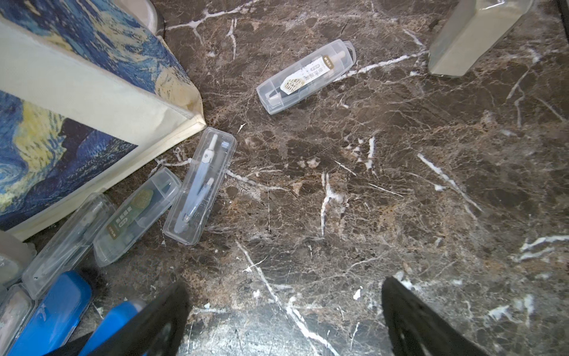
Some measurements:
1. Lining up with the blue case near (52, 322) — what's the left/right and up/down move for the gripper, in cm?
left 27.9 centimeters; down 16.4 centimeters
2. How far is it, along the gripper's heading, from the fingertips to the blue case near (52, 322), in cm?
7.6 centimeters
